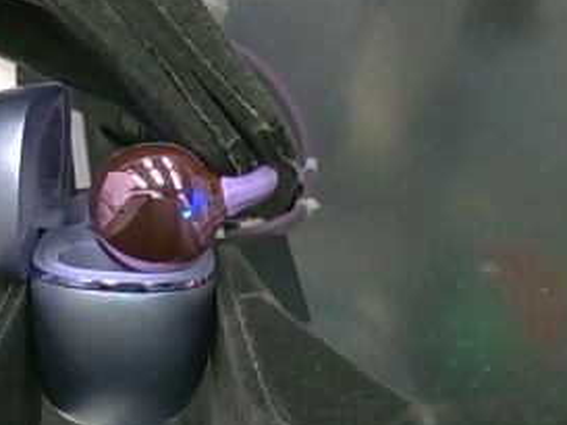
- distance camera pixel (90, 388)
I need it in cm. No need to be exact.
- 11 cm
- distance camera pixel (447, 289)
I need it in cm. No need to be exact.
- 50 cm
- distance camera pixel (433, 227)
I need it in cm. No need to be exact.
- 54 cm
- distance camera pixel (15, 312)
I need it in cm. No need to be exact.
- 11 cm
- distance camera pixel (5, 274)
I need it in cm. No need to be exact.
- 11 cm
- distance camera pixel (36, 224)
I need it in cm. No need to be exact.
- 11 cm
